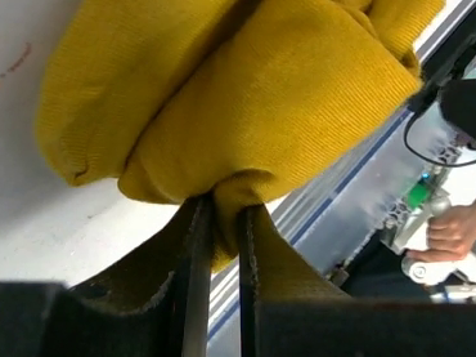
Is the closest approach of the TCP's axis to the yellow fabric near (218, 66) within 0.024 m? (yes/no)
no
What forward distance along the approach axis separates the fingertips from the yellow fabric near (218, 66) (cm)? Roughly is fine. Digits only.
1
